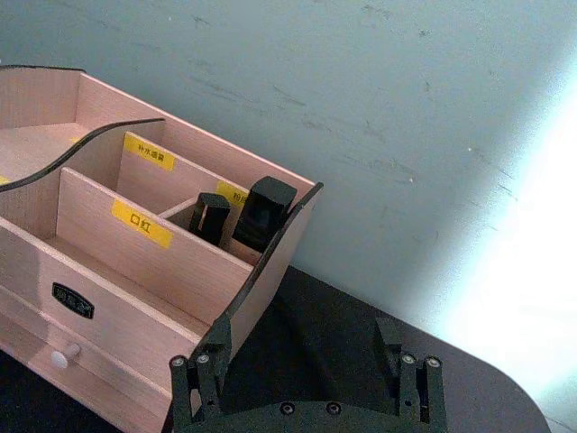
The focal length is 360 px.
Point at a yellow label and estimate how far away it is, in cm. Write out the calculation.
Pixel: (131, 216)
Edge pixels: (112, 205), (170, 242)
Apparent size = sqrt((170 - 112)**2 + (242 - 205)**2) = 69 px
Physical size ~ 5.0 cm
Depth = focal length * physical size / apparent size = 360 * 5.0 / 69 = 26.1 cm
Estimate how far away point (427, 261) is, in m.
0.401
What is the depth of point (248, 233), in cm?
24.5
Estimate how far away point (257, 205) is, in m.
0.235
